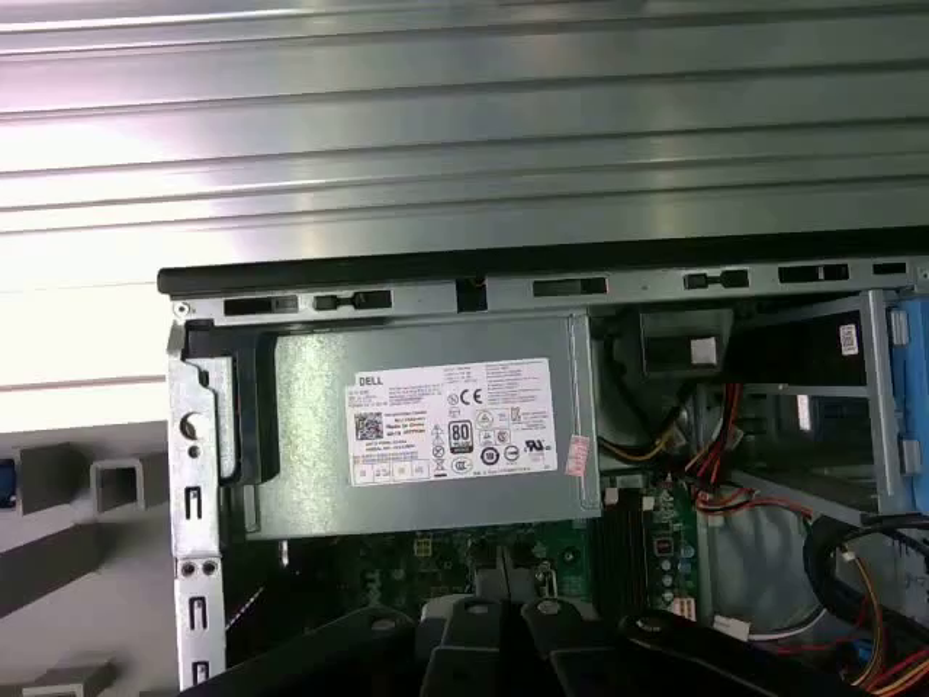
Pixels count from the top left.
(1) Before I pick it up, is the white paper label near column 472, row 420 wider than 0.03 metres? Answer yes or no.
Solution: Yes
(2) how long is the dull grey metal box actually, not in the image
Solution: 0.118 metres
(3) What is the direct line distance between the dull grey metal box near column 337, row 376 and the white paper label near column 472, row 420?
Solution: 0.053 metres
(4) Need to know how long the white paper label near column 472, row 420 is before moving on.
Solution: 0.077 metres
